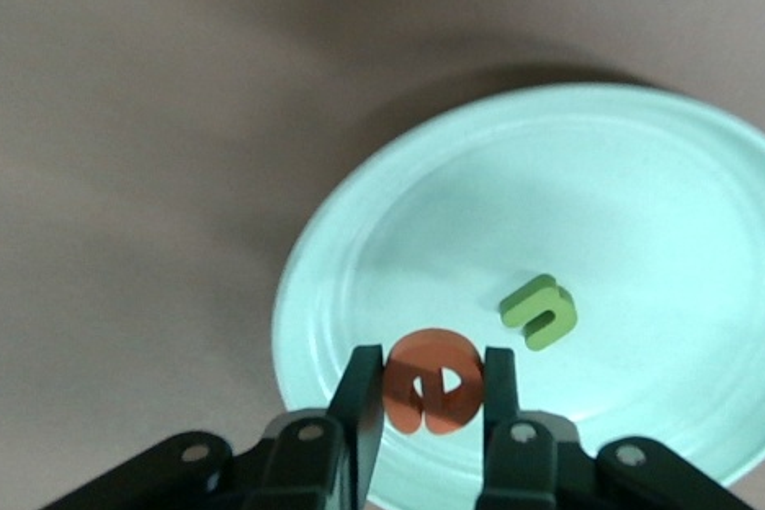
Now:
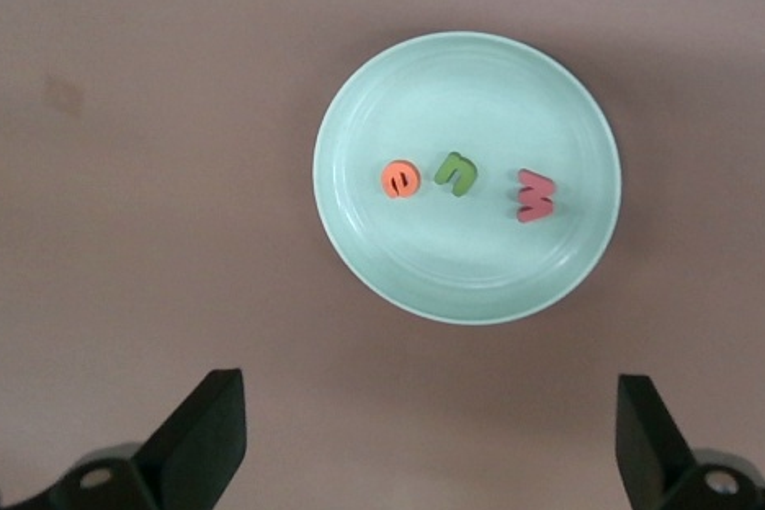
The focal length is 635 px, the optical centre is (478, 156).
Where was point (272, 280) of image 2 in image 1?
[135, 405]
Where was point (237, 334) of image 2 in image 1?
[43, 474]
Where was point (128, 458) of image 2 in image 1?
on the gripper
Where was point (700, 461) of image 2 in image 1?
on the gripper
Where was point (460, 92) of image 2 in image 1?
[598, 187]
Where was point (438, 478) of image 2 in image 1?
out of view
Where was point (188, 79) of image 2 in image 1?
[24, 16]
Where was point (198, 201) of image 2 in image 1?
[3, 255]
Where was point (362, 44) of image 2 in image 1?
[440, 53]
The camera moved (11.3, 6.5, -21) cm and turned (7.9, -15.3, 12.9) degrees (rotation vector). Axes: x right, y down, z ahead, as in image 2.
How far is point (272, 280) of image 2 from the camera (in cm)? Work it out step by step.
Same point in image 1: (135, 405)
Lens distortion: small
With the camera's turn undone = (135, 405) rotated by (-7.9, 15.3, -12.9) degrees = (383, 536)
Parallax in y = 536 - 280 = 256 px
Pixels from centre = 536 - 156 = 380 px
Depth = (focal length * move down - pixels from centre * move ahead) / parallax = (635 * 6.5 - 380 * (-21)) / 256 = (4127.5 - (-7980)) / 256 = 12107.5 / 256 = 47.3 cm
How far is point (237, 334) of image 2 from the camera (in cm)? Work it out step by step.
Same point in image 1: (43, 474)
Lens distortion: small
With the camera's turn undone = (43, 474) rotated by (-7.9, 15.3, -12.9) degrees = (315, 614)
Parallax in y = 614 - 334 = 280 px
Pixels from centre = 614 - 156 = 458 px
Depth = (focal length * move down - pixels from centre * move ahead) / parallax = (635 * 6.5 - 458 * (-21)) / 280 = (4127.5 - (-9618)) / 280 = 13745.5 / 280 = 49.1 cm
